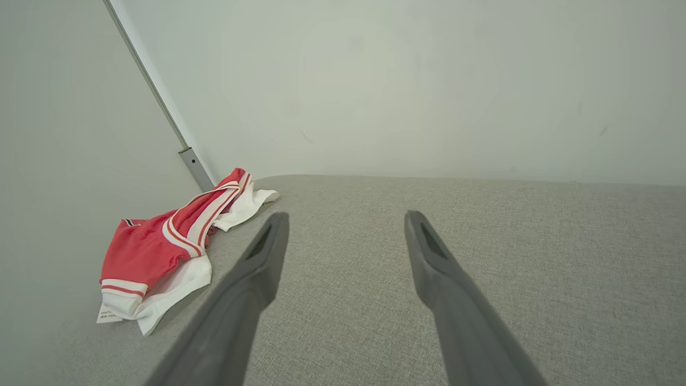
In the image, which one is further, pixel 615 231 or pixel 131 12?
pixel 131 12

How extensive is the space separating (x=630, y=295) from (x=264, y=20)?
67.3 centimetres

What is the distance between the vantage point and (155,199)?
0.91m

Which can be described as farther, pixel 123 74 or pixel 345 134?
pixel 123 74

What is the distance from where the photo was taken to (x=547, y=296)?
0.605 ft

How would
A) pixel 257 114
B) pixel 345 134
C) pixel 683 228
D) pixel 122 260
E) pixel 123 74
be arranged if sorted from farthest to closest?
pixel 123 74, pixel 257 114, pixel 345 134, pixel 122 260, pixel 683 228

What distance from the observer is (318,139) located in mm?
673

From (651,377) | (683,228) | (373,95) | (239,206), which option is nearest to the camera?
(651,377)

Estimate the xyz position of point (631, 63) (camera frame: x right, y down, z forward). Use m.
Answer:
(0.348, -0.157, 0.320)

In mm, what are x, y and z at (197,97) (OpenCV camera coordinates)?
(-414, -272, 838)

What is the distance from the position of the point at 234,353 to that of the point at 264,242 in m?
0.03

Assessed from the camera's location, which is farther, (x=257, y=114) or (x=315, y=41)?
(x=257, y=114)

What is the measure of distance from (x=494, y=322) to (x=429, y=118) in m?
0.48

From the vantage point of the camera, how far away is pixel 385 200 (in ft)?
1.16

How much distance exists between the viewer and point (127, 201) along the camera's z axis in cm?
85.0

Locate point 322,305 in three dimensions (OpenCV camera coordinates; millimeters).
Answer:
(-16, 91, 237)

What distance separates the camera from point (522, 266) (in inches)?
8.27

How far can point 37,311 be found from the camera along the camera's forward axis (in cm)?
70.0

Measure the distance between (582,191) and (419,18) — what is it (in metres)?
0.33

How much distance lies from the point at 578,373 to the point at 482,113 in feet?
1.27

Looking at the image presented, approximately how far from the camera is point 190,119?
0.91m

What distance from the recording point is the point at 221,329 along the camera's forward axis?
0.06 metres

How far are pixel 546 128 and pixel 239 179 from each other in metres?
0.47
